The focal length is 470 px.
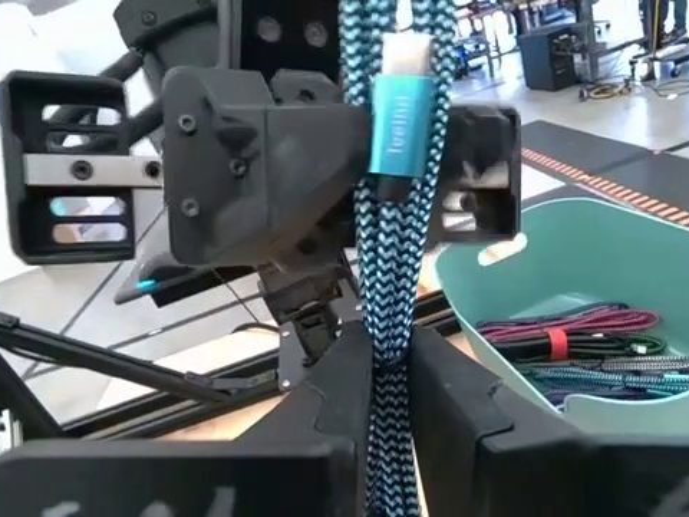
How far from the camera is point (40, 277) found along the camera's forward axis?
4578 mm

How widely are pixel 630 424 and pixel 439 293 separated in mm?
339

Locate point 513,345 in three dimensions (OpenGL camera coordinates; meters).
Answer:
(0.160, -0.082, -0.439)

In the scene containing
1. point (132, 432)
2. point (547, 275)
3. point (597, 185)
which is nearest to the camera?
point (547, 275)

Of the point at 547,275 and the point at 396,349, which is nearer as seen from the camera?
the point at 396,349

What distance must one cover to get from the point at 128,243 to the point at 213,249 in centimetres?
5.2

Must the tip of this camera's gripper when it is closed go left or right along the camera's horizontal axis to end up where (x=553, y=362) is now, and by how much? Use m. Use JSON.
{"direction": "right", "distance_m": 0.186}

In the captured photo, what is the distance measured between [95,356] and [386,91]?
0.53 metres

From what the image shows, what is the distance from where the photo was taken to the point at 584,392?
402mm

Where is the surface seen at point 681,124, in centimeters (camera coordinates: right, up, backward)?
(220.2, 87.7, -301.4)

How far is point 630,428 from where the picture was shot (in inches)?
10.67

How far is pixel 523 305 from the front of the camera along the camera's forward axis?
0.52 metres

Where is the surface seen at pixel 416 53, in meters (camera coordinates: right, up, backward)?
(0.014, 0.039, -0.088)

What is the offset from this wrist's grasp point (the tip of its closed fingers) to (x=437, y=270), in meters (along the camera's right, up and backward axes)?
(0.086, 0.006, -0.377)

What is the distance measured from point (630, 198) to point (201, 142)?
2748 millimetres

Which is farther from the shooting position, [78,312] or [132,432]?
[78,312]

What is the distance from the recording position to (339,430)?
0.06 metres

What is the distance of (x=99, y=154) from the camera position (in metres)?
0.15

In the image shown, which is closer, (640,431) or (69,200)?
(69,200)

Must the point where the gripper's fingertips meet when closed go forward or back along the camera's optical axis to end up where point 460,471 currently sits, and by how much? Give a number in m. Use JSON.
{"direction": "back", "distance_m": 0.040}

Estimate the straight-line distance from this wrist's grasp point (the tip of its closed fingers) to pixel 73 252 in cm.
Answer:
10.7

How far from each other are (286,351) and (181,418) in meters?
0.15

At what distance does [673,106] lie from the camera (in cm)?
329.5

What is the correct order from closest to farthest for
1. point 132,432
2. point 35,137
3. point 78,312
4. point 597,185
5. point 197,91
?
point 197,91, point 35,137, point 132,432, point 597,185, point 78,312

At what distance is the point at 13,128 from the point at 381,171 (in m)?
0.12

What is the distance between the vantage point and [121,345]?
2.71 metres

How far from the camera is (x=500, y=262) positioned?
50.4 cm
